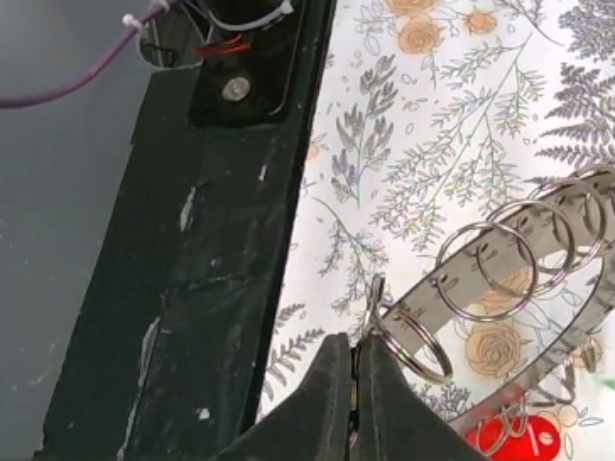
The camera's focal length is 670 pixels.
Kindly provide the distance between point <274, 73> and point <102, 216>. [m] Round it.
A straight line from point <274, 73> to point <102, 216> would be 0.15 m long.
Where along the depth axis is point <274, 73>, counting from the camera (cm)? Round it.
From the viewpoint of this photo, point <274, 73> is 44 cm away.
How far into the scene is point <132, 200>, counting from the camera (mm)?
The range from the camera to point <132, 200> is 435 mm.
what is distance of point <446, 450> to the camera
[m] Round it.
In camera coordinates, point <446, 450> has a depth of 0.08 m.
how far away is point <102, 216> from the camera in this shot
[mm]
In camera coordinates, point <102, 216> has a depth of 439 mm.
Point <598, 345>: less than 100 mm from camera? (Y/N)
N
